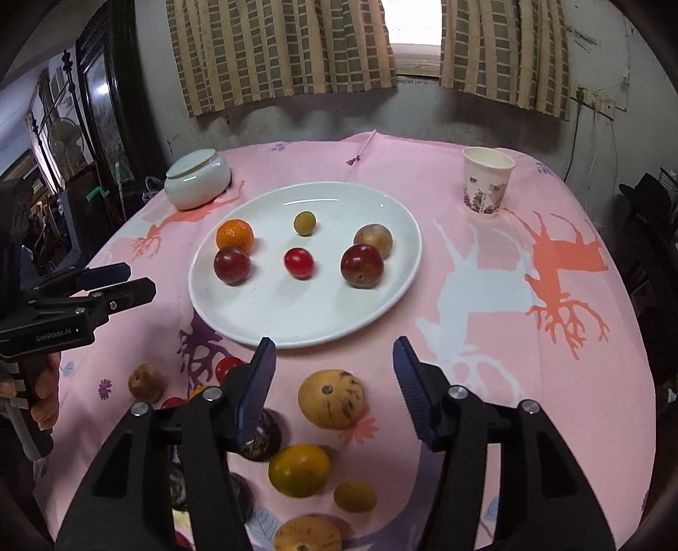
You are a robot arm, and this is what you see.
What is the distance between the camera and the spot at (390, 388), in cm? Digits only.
18.7
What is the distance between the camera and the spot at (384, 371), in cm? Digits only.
19.8
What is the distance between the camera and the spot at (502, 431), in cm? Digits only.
6.0
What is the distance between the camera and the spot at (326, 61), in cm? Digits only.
61.5
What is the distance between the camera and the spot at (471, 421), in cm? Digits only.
6.0
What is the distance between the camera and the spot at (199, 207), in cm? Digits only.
43.6
